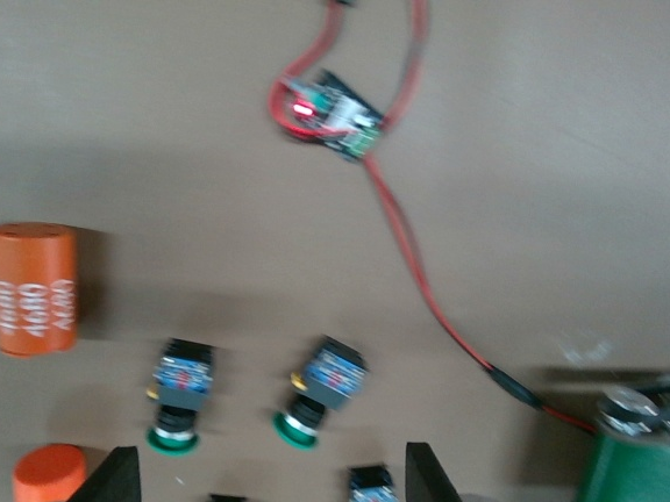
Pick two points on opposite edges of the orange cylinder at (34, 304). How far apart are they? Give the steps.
Actual size ≈ 8.5 cm
Opposite edges: (31, 223), (36, 355)
Size in pixels = sqrt((36 - 31)^2 + (355 - 223)^2) = 132 px
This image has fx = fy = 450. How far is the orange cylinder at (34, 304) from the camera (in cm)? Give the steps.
Distance from the camera = focal length * actual size / size in pixels = 450 * 8.5 / 132 = 29.0 cm
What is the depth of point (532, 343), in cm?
34.6
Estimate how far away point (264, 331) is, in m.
0.334
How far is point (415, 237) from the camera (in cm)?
31.5
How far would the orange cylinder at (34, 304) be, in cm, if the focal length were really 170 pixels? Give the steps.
Distance from the camera = focal length * actual size / size in pixels = 170 * 8.5 / 132 = 10.9 cm
